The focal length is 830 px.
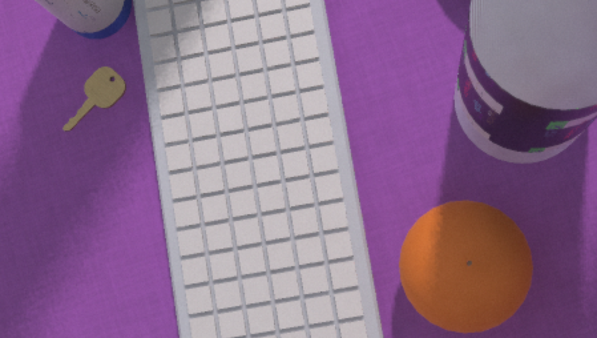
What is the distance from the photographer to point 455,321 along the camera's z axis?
0.47 meters

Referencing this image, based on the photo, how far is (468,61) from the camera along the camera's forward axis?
0.43 meters

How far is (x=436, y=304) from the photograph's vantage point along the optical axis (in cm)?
47.3

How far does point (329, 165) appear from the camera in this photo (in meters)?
0.54

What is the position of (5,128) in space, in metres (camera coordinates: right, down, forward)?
(-0.206, -0.028, 0.594)

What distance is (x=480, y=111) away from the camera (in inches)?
18.24

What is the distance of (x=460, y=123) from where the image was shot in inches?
21.50

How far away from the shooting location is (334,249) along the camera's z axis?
0.53 m

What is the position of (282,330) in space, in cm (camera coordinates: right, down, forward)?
(-1.0, 10.3, 53.1)

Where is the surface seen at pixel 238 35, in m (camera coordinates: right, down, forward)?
(-0.040, -0.090, 0.563)

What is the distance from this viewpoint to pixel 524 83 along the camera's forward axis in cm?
36.6

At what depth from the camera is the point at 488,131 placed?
487mm

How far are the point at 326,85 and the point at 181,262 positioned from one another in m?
0.15
